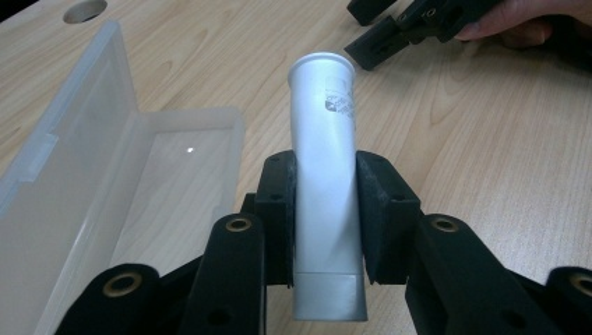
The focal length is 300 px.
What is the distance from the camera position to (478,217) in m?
0.162

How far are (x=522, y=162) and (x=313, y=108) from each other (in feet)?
0.493

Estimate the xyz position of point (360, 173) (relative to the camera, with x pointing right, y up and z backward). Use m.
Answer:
(0.020, -0.002, -0.093)

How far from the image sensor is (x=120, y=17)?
324 mm

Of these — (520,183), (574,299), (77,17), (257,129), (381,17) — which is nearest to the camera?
(574,299)

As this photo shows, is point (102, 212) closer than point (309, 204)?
No

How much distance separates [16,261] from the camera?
0.109 meters

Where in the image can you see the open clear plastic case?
[105, 173]

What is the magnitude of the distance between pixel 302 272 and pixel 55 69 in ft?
1.091

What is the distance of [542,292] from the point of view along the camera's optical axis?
0.199ft

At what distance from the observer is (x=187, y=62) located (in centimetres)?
26.6

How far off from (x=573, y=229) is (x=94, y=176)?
25.2 centimetres

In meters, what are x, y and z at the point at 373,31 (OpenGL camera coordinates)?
(0.052, 0.092, -0.203)

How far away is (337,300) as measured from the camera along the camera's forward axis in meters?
0.078

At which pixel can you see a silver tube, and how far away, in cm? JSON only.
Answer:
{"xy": [326, 173], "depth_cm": 9.0}

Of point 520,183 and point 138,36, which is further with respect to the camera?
point 138,36

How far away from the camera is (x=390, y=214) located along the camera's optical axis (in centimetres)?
7.3

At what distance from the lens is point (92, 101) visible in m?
0.144

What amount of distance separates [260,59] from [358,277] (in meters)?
0.218
